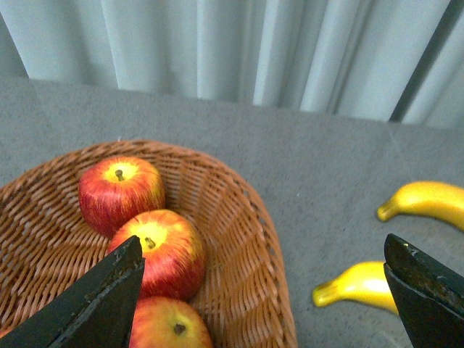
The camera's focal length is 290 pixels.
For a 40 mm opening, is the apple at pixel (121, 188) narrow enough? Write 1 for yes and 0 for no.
0

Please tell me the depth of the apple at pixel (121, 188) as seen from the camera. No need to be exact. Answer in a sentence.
The apple at pixel (121, 188) lies at roughly 231 mm from the camera.

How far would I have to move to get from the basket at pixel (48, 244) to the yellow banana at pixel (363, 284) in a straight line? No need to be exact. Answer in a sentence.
The segment joining the basket at pixel (48, 244) and the yellow banana at pixel (363, 284) has a length of 281 mm.

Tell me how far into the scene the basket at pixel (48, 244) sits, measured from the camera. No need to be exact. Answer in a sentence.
The basket at pixel (48, 244) lies at roughly 261 mm from the camera.

